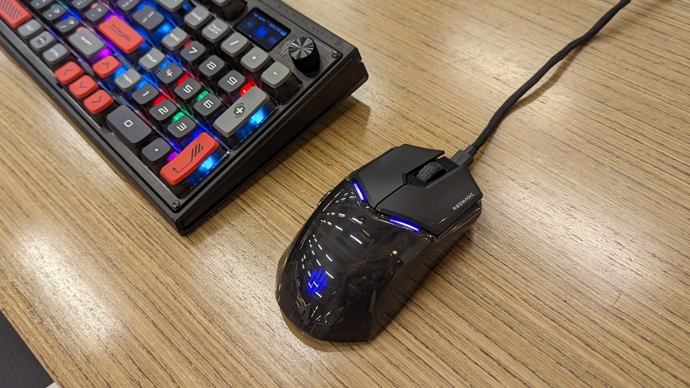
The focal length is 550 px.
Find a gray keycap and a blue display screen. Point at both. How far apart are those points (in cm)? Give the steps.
Gray keycap: at (241, 112), depth ≈ 30.7 cm
Blue display screen: at (262, 29), depth ≈ 33.5 cm
Difference across the image ≈ 5.4 cm
Depth difference = 33.5 − 30.7 = 2.8 cm
Straight-line distance = √(difference across the image² + depth difference²) = √(5.4² + 2.8²) = 6.1 cm
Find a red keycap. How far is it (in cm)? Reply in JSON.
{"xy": [189, 159], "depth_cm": 30.3}
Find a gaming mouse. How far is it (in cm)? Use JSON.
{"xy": [375, 242], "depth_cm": 26.4}
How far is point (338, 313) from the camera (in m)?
0.263
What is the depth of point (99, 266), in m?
0.307
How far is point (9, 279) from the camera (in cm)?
30.6
